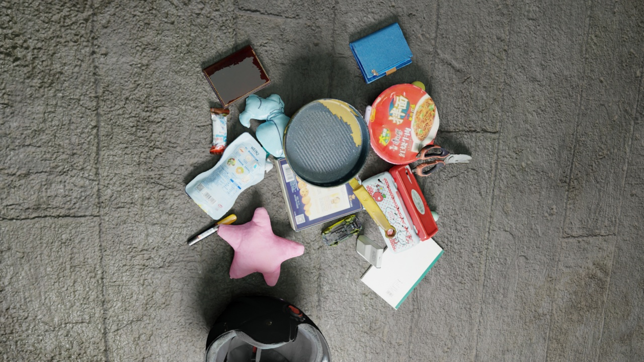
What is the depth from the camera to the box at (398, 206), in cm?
114.7
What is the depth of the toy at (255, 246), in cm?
106.2
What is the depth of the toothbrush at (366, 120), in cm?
107.5
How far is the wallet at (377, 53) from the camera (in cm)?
110.2
